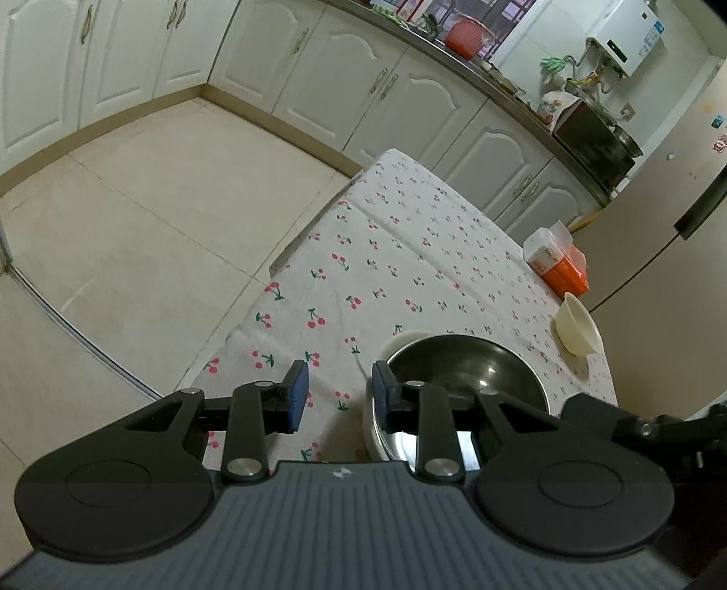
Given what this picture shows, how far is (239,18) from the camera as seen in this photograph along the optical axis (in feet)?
3.51

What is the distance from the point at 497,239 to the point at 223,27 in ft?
4.66

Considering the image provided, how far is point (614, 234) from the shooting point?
859mm

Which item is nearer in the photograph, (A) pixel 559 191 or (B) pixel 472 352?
(B) pixel 472 352

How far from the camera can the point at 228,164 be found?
1155 mm

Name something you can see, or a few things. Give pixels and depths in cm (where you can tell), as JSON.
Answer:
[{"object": "cherry-print table", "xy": [409, 253], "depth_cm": 33.6}, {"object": "fridge", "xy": [672, 218]}, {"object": "orange-and-white box", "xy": [556, 266], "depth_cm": 49.3}, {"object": "cream bowl", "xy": [400, 339]}, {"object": "steel bowl", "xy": [468, 370], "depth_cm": 19.8}, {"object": "tiled floor", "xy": [136, 236], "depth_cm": 79.1}]

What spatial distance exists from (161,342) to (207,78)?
1280 millimetres

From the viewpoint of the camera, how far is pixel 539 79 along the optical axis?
1.32 m

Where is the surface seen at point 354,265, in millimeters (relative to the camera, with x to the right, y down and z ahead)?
(3, -20, 291)

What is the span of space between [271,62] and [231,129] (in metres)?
0.34

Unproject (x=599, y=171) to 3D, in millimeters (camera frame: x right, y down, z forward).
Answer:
(1205, -570, 1262)

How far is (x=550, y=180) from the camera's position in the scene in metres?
1.26

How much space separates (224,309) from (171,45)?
100.5cm

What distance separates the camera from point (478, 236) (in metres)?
0.45

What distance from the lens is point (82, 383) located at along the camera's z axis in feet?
1.70

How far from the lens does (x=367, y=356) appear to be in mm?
240

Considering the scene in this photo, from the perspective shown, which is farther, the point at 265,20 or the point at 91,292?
the point at 265,20

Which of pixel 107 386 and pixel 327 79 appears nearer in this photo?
pixel 107 386
